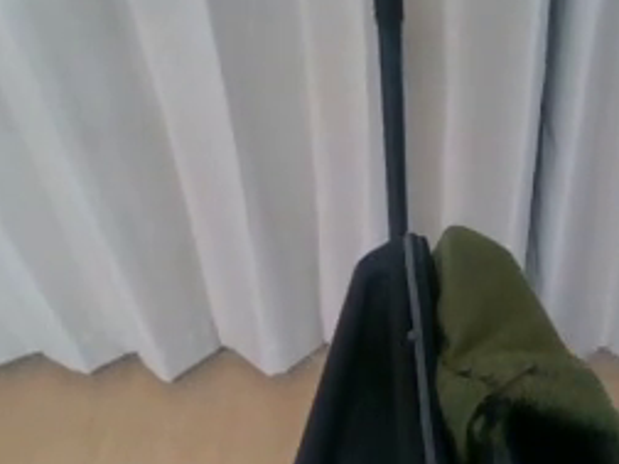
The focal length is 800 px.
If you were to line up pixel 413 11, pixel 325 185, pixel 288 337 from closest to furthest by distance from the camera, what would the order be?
1. pixel 413 11
2. pixel 325 185
3. pixel 288 337

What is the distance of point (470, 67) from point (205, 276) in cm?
56.2

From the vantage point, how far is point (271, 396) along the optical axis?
139.6 cm

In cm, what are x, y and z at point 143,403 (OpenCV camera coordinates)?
(-29.0, 30.5, 142.5)

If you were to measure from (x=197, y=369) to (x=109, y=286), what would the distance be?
0.843 ft

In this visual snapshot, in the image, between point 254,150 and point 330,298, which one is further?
point 330,298

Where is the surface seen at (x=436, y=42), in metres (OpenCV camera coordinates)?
(0.158, -0.232, 0.998)

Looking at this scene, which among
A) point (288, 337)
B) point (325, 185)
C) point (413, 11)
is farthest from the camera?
point (288, 337)

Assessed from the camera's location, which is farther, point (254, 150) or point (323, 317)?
point (323, 317)

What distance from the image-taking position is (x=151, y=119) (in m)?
1.109

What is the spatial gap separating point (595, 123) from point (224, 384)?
78.6cm

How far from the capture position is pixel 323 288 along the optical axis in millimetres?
1304

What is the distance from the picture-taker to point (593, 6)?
855 millimetres

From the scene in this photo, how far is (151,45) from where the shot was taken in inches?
40.26

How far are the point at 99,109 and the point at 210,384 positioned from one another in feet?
1.862

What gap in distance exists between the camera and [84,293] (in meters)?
1.344

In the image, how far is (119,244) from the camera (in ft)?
4.002

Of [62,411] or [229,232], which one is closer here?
[229,232]

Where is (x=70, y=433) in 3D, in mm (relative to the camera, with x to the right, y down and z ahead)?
(-413, 351, 1403)

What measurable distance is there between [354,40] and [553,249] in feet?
1.367

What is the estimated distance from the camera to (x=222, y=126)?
3.396 ft

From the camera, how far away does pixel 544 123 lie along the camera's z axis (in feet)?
3.289

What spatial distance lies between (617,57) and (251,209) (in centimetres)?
51.1
